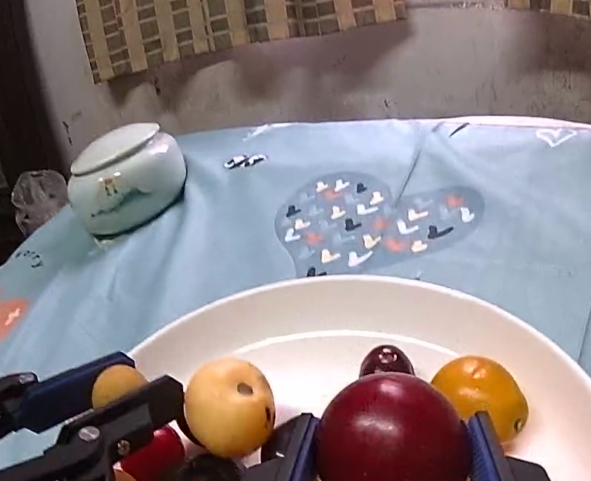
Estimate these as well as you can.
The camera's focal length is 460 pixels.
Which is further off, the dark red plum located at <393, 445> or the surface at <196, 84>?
When the dark red plum located at <393, 445> and the surface at <196, 84> are compared by camera distance, the farther is the surface at <196, 84>.
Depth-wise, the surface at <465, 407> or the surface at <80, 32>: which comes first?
Between the surface at <465, 407> and the surface at <80, 32>, the one that comes first in depth is the surface at <465, 407>.
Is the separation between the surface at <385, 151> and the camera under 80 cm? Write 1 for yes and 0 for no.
1
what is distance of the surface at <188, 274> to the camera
The depth of the surface at <188, 274> is 34.4 cm.
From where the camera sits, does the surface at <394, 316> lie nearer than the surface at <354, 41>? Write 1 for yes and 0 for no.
1
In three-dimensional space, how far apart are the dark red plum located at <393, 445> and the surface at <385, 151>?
Measured point to point, the dark red plum located at <393, 445> and the surface at <385, 151> are 37.1 cm apart.
